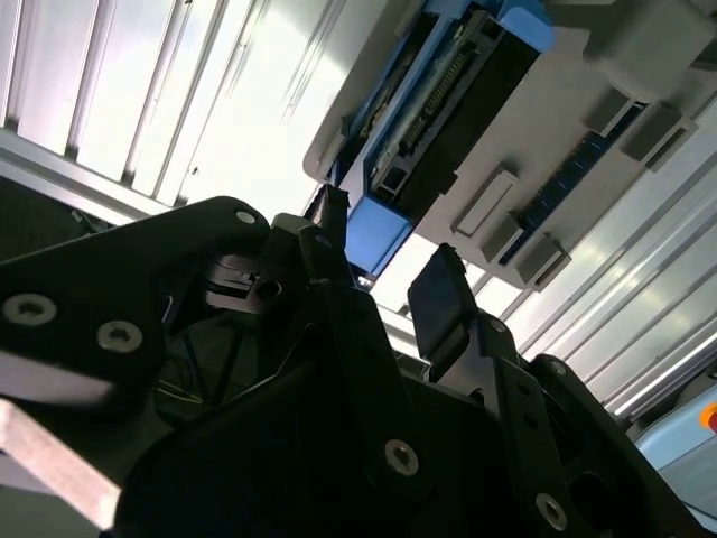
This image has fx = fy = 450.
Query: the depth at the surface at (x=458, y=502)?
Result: About 7.1 cm.
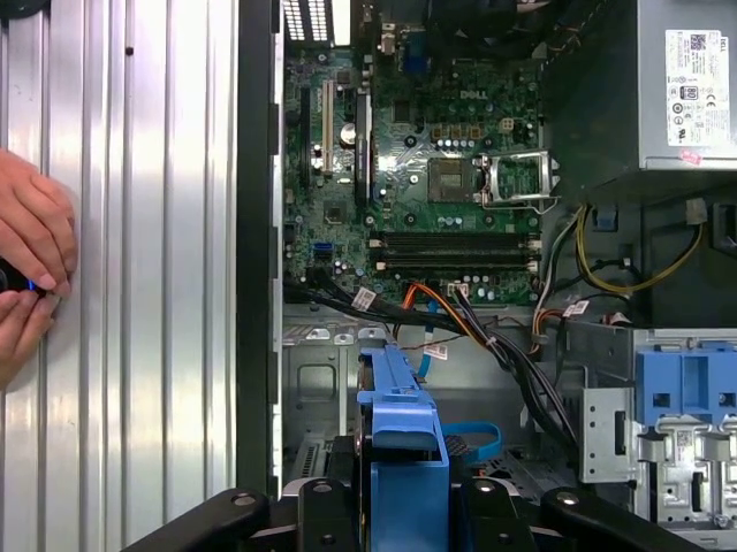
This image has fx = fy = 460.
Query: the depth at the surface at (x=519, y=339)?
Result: About 44.4 cm.
